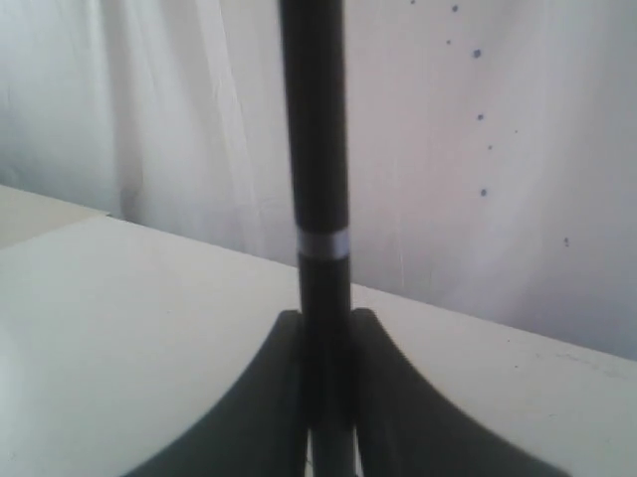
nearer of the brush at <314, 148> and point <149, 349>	the brush at <314, 148>
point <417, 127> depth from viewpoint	729 mm
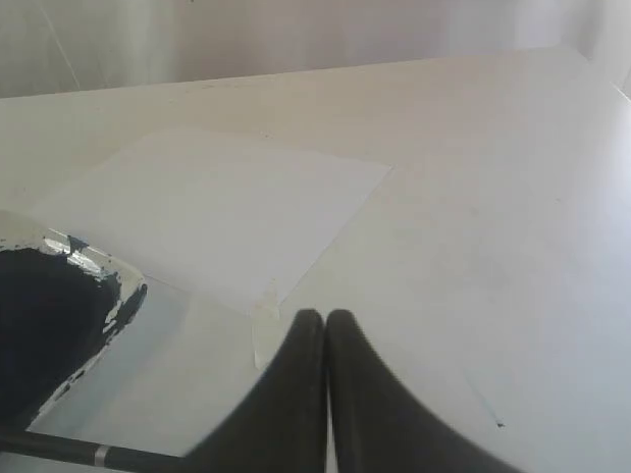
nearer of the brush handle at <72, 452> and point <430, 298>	the brush handle at <72, 452>
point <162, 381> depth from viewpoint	314 mm
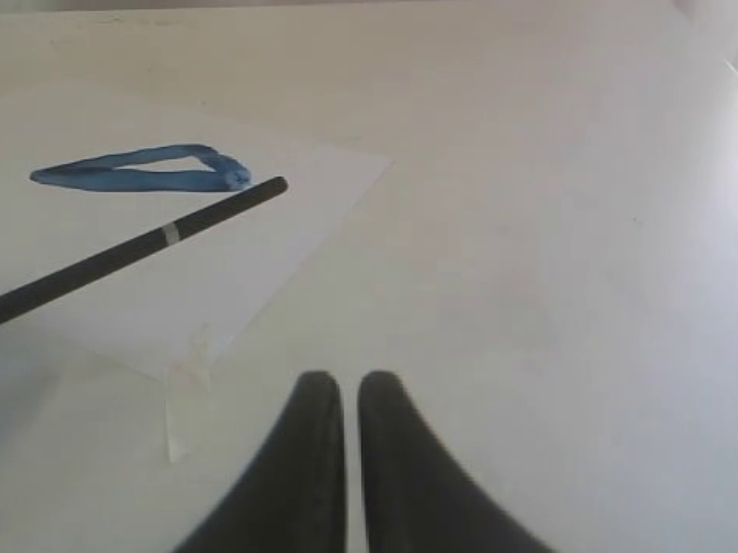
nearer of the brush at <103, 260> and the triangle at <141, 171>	the brush
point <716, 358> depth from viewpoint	347 mm
